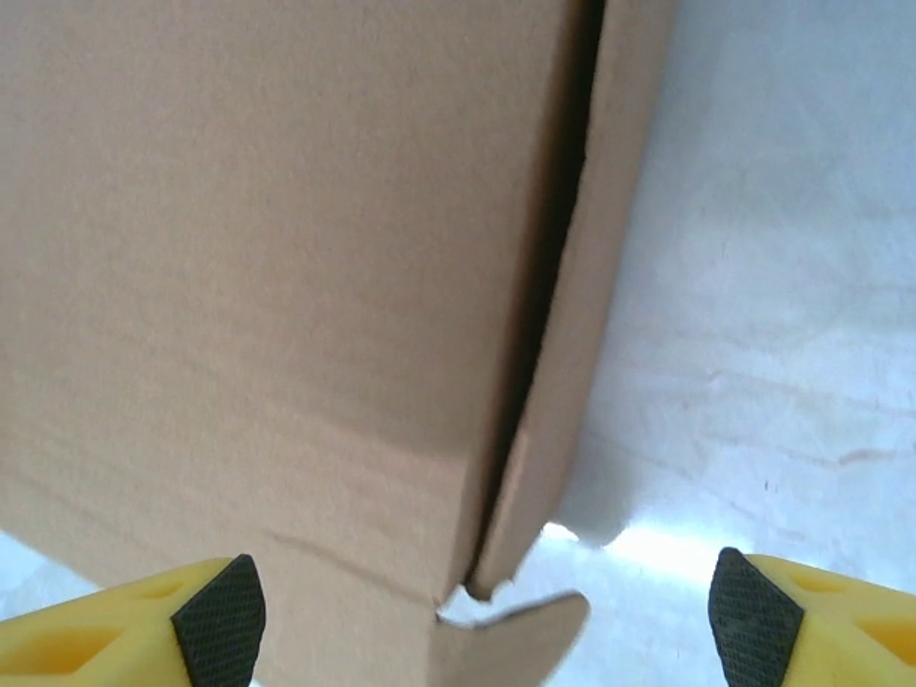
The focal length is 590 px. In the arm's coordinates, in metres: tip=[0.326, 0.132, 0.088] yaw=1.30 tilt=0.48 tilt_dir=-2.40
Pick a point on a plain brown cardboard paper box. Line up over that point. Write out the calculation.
Plain brown cardboard paper box: at (287, 215)
Where the gripper would land: (599, 435)
Gap right in the image ≈ -0.069 m
Gap up in the image ≈ 0.060 m
Image right, in the arm's axes = (cos(yaw), sin(yaw)) = (cos(1.30), sin(1.30)) = (0.267, 0.964)
Image up, in the arm's axes = (-sin(yaw), cos(yaw)) = (-0.964, 0.267)
Move = gap right × image right + gap up × image up = -0.069 × (0.267, 0.964) + 0.060 × (-0.964, 0.267) = (-0.076, -0.050) m
New position = tip + move = (0.326, 0.132) + (-0.076, -0.050) = (0.250, 0.082) m
Distance to move = √((-0.076)² + (-0.050)²) = 0.091 m
Lined up to begin with (within 0.02 m)? 0.091 ≥ 0.02, so no
